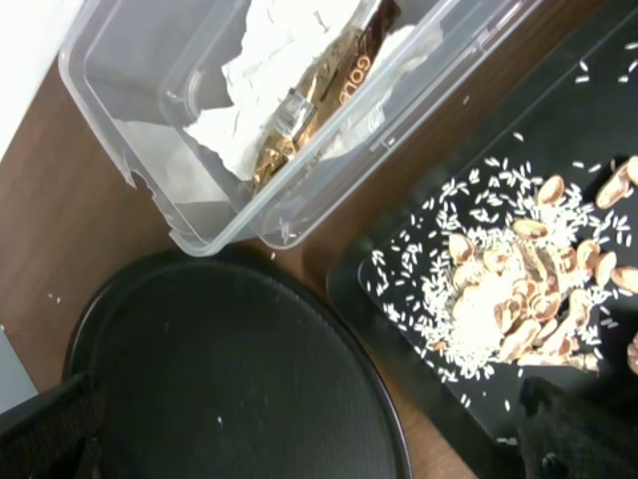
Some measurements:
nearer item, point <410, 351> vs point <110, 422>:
point <410, 351>
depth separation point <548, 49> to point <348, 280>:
5.8 centimeters
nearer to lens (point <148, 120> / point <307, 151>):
point <307, 151>
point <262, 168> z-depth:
31.8 centimeters
